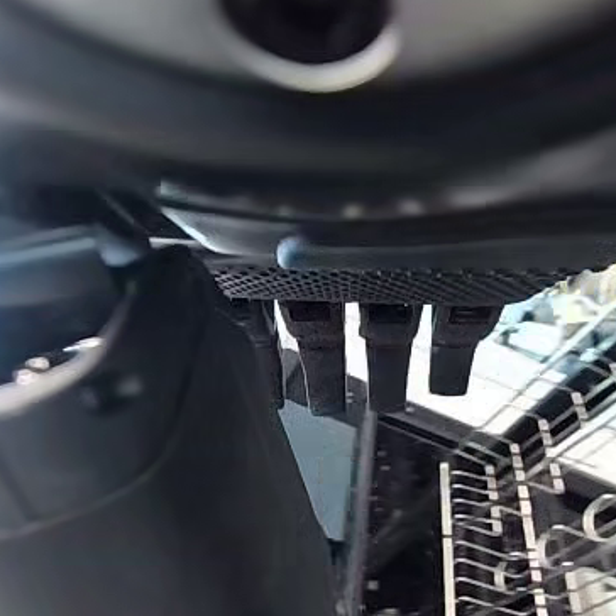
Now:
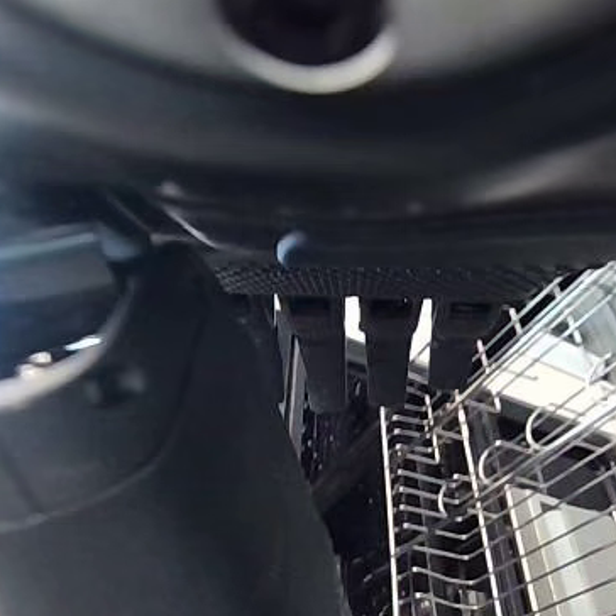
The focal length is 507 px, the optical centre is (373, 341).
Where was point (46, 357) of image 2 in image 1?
on the gripper
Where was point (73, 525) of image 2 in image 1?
on the gripper
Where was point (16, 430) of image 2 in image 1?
on the gripper
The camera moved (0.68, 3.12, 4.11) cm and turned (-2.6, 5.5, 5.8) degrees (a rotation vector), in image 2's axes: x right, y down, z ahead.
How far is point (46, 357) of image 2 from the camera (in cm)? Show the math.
Match in image 1: it moves with the camera, so can't triangulate
Depth: about 5.1 cm
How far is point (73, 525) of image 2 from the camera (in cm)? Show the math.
Match in image 1: it moves with the camera, so can't triangulate
Depth: about 5.0 cm
